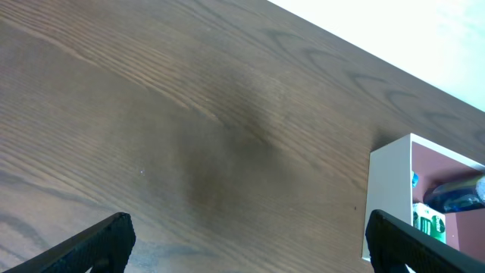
lateral correction for the green Dettol soap packet:
right
range to the green Dettol soap packet:
15.6 inches
